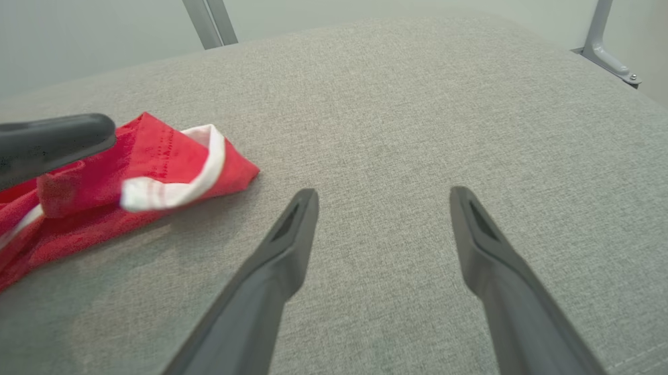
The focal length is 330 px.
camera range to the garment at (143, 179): 18 centimeters
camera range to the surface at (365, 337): 16 centimeters
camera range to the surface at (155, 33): 71 centimeters
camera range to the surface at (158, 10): 68 centimeters
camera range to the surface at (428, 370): 15 centimeters
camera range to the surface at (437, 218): 19 centimeters
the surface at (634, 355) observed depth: 14 centimeters
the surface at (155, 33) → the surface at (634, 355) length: 86 centimeters
